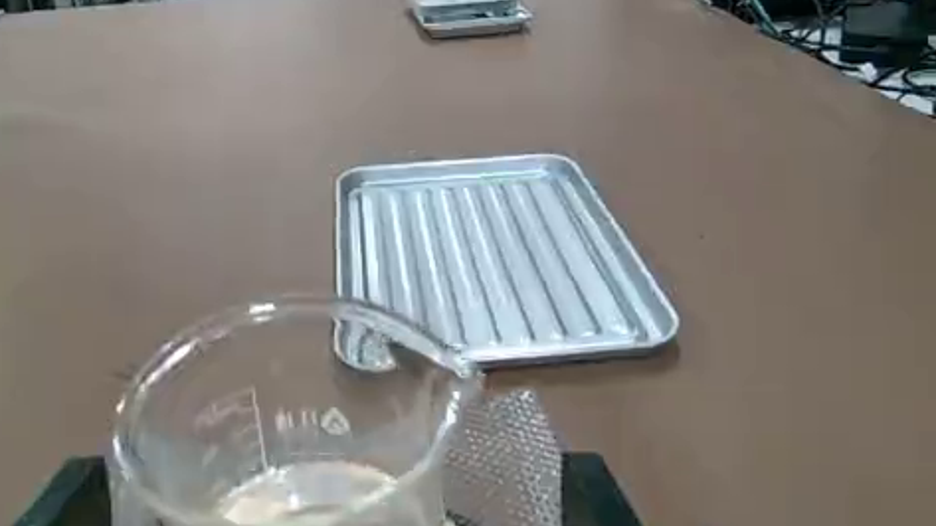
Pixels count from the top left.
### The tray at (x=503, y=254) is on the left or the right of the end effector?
right

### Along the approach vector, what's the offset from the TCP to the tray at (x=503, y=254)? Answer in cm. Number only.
36.5

